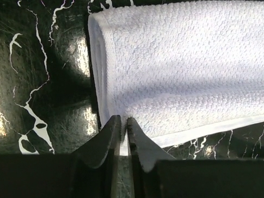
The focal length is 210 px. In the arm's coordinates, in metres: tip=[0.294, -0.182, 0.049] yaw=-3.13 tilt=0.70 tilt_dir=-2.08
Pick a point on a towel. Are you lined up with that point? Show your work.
Towel: at (196, 67)
Where the gripper would land, going straight down: (123, 122)
Offset right in the picture ≈ 0.068 m
Offset up in the picture ≈ 0.035 m
Picture right, in the arm's axes = (cos(yaw), sin(yaw)) = (cos(-3.13), sin(-3.13)) = (-1.000, -0.012)
Picture up, in the arm's axes = (-sin(yaw), cos(yaw)) = (0.012, -1.000)
Move = offset right × picture right + offset up × picture up = 0.068 × (-1.000, -0.012) + 0.035 × (0.012, -1.000) = (-0.068, -0.036) m
Goal = tip + move = (0.294, -0.182) + (-0.068, -0.036) = (0.226, -0.218) m
Length of the move = √((-0.068)² + (-0.036)²) = 0.077 m
Lined up (within 0.02 m)? 0.077 ≥ 0.02, so no
